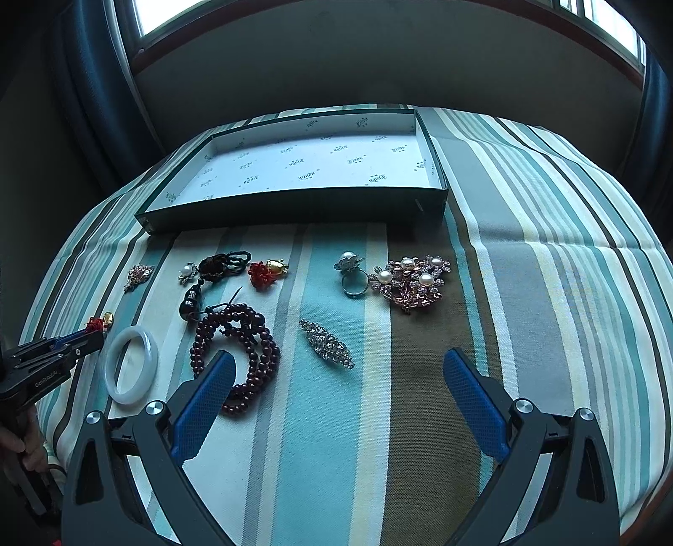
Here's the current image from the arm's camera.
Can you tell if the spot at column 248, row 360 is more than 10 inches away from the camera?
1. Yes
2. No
2
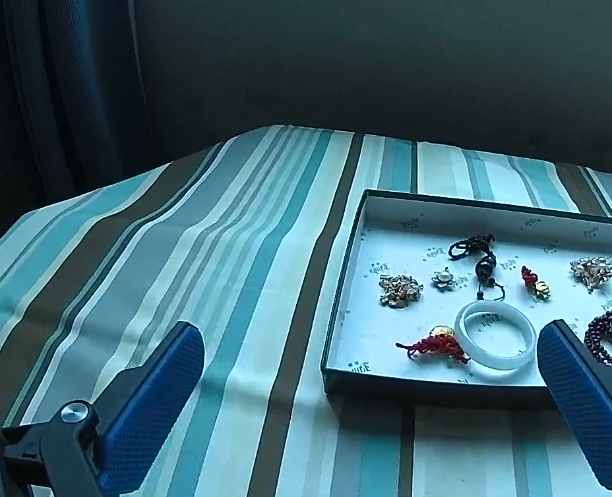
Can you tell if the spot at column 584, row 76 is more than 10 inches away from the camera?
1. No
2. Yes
2
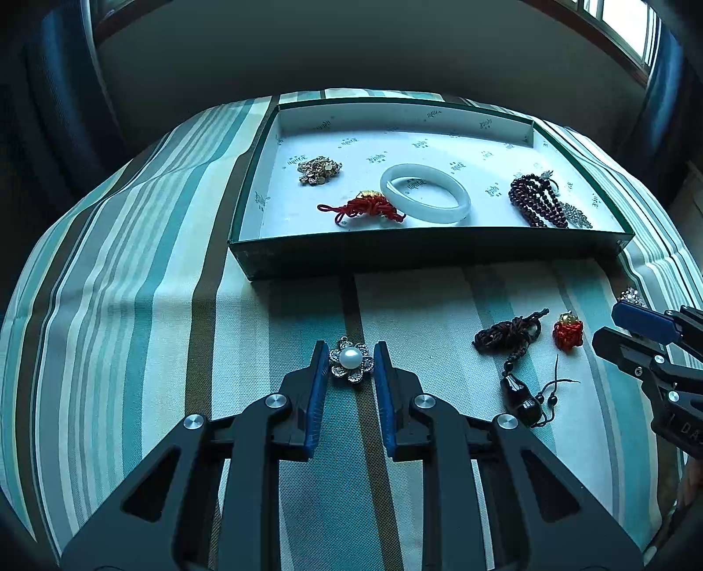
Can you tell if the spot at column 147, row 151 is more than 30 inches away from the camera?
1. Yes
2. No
2
